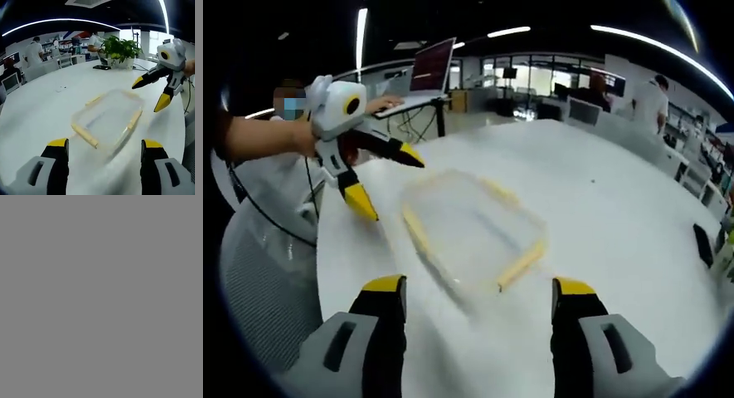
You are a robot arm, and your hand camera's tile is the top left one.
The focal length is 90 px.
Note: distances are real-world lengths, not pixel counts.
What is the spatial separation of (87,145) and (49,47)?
19.722 ft

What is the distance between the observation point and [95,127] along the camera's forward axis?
22.4 cm

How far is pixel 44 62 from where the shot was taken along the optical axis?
844mm

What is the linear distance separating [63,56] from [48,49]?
9.463 ft

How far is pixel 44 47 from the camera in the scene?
156.17 inches

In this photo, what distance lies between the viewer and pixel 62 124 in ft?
0.777

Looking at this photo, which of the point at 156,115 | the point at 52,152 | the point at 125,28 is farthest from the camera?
the point at 125,28

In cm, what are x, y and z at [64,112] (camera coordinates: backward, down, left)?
(-28.4, 5.2, 11.7)

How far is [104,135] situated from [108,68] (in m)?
0.657

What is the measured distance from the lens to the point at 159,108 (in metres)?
0.150

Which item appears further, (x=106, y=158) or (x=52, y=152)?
(x=106, y=158)

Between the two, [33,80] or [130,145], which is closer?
[130,145]

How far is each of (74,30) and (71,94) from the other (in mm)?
6435

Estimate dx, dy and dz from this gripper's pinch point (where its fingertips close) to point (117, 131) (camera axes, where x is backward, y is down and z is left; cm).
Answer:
(-8.4, 3.4, -4.2)

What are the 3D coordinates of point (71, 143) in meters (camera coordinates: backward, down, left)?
(-0.185, 0.112, 0.066)

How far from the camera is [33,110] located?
0.298m

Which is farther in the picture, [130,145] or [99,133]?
[99,133]

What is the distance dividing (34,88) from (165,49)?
28.62 inches

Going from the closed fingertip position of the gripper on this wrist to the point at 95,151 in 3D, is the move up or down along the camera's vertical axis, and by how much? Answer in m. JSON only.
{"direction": "down", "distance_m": 0.066}

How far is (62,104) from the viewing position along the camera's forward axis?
1.063 ft

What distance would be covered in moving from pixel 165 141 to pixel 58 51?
4.827 metres

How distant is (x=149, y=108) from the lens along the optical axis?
0.896 feet

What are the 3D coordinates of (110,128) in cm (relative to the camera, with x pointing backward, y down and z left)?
(-21.7, 8.3, -3.4)

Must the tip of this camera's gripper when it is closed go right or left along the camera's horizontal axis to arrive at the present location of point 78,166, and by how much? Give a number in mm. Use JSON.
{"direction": "left", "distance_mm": 54}

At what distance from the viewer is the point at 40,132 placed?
0.206 meters

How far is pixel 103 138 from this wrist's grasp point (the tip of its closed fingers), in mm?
83

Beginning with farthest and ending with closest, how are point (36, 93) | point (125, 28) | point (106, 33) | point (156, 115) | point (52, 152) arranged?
point (106, 33) → point (125, 28) → point (36, 93) → point (156, 115) → point (52, 152)
